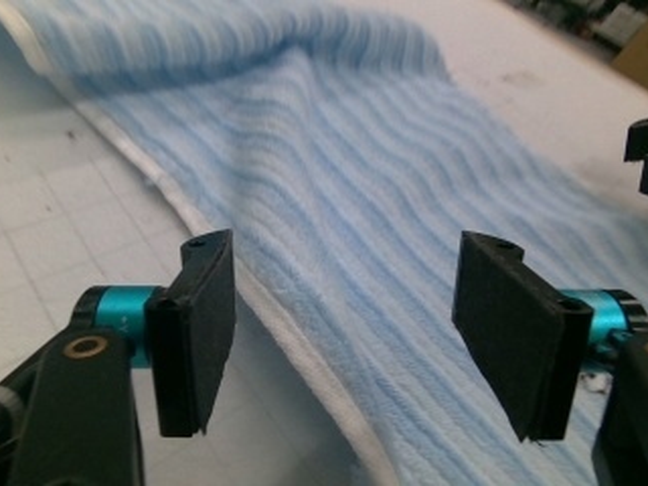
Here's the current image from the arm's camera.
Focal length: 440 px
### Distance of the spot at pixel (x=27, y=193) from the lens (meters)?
0.16

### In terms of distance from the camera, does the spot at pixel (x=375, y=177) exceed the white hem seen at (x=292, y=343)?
yes

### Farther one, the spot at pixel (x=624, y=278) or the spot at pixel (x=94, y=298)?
spot at pixel (x=624, y=278)

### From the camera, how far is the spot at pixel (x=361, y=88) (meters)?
0.29

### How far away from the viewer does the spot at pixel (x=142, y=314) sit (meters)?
0.07

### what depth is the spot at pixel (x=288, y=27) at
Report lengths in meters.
0.25

